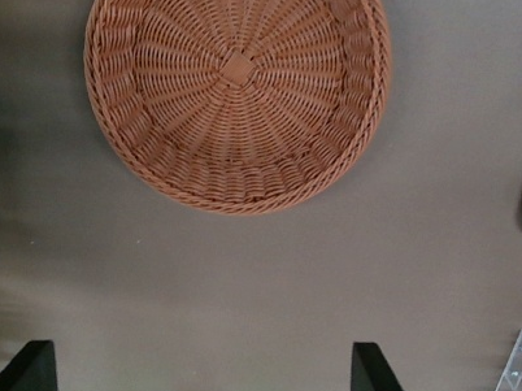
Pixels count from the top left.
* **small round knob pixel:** Not in this picture
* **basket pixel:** (238, 56)
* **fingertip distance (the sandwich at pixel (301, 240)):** Not in frame
